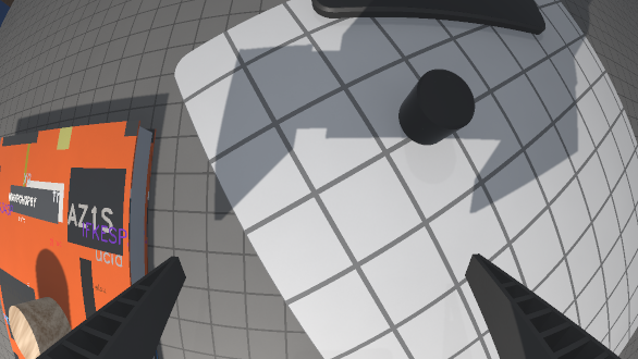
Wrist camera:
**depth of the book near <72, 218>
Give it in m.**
0.098 m

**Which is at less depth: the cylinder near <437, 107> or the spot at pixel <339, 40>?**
The cylinder near <437, 107>

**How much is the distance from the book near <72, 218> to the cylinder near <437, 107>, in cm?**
17.4 cm

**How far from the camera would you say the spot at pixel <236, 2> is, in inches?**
5.0 in

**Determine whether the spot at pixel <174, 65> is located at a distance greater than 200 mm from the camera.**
Nope

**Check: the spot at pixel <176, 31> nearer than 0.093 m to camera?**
Nope

